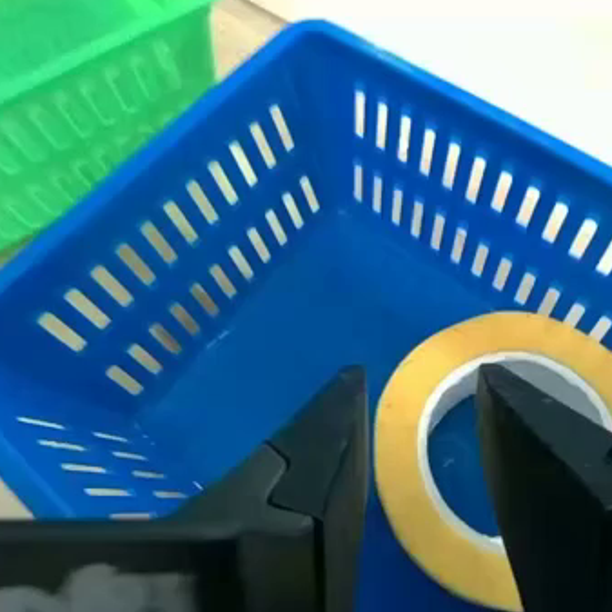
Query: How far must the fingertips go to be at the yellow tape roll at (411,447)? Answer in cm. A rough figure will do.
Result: about 2 cm
